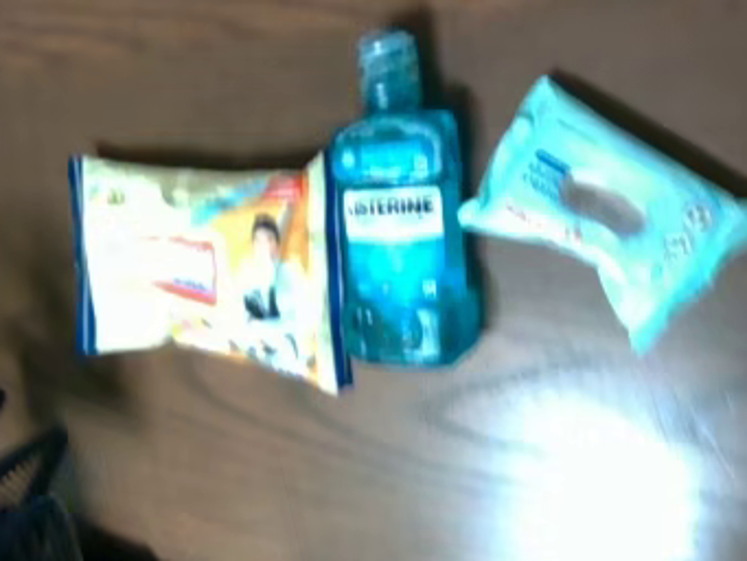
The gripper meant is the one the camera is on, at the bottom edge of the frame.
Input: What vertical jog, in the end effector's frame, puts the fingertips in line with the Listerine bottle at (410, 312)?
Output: Go 10.2 cm down.
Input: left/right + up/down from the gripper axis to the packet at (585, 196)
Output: The gripper should go 7.9 cm right and 3.3 cm down.
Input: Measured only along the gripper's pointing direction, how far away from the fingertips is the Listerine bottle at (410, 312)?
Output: 25.9 cm forward.
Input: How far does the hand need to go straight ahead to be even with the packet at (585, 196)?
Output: That'd be 24.3 cm.
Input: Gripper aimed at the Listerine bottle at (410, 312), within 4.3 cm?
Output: No.
